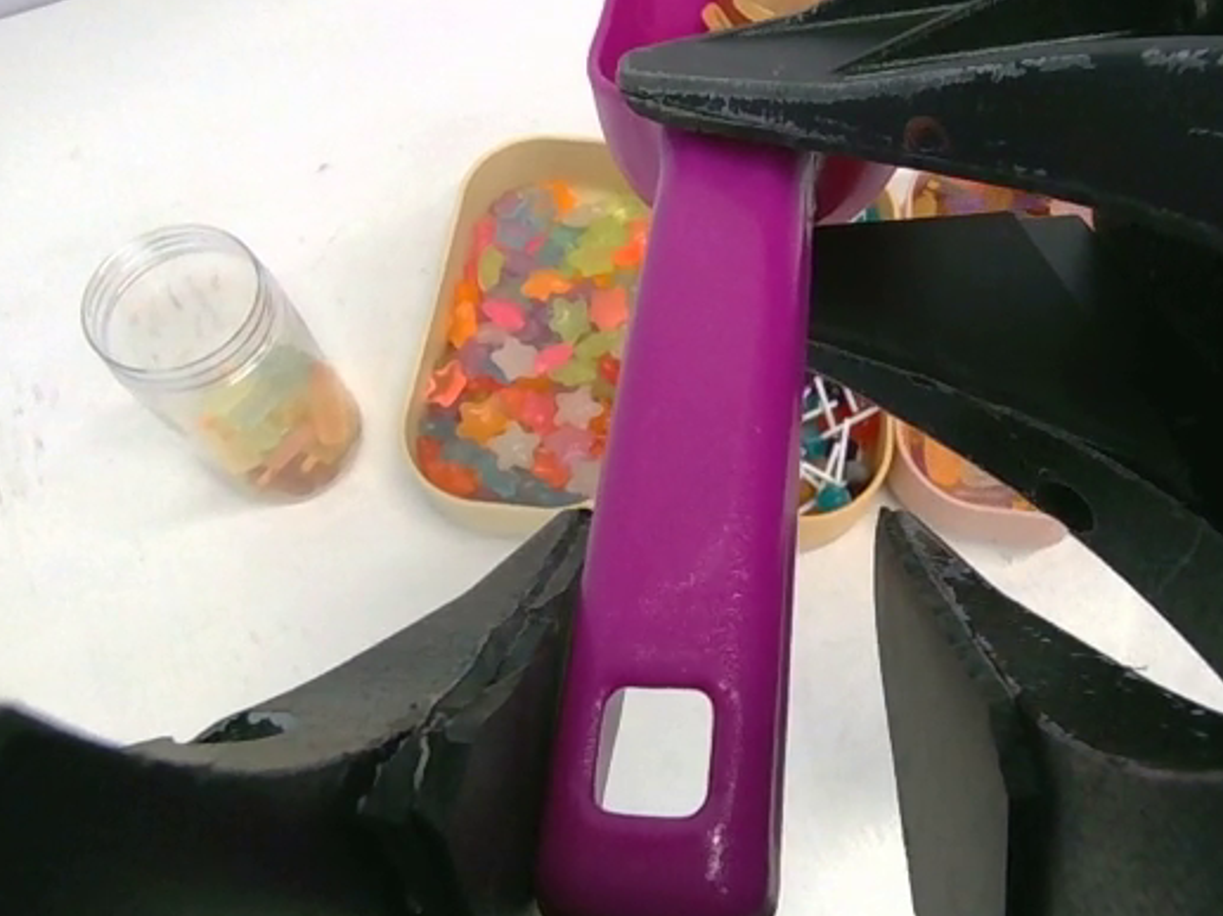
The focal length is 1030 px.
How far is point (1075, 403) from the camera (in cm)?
13.7
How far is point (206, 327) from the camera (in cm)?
36.3
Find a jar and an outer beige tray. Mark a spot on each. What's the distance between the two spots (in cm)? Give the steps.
Jar: at (195, 327), depth ≈ 36.3 cm
Outer beige tray: at (545, 159), depth ≈ 50.1 cm
Difference across the image ≈ 13.4 cm
Depth difference = 50.1 - 36.3 = 13.8 cm
Distance = √(difference across the image² + depth difference²) = √(13.4² + 13.8²) = 19.2 cm
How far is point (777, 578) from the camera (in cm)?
11.0
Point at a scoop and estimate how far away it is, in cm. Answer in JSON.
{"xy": [656, 884], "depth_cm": 9.1}
